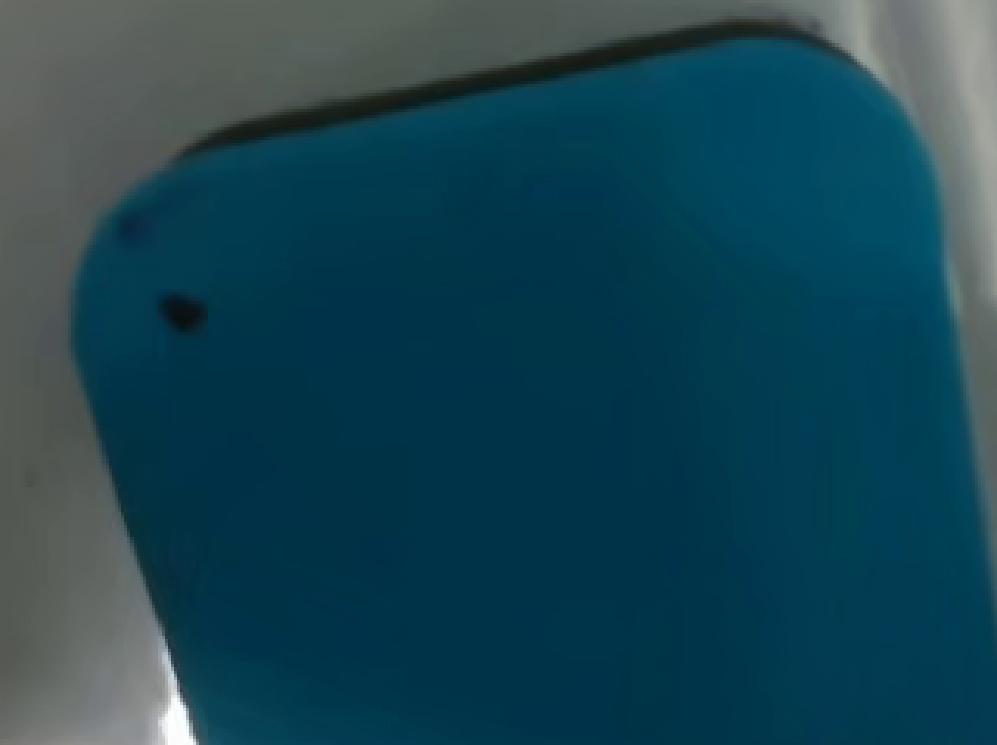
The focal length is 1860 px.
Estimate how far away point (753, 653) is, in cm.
11.2
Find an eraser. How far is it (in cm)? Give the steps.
Location: (548, 538)
Edge pixels: (170, 645), (983, 515)
Apparent size = √((983 - 170)² + (645 - 515)²) = 823 px
Real size ≈ 4.9 cm
Depth = focal length × real size / apparent size = 1860 × 4.9 / 823 = 11.1 cm
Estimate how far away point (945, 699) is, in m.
0.11
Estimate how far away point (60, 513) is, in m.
0.12
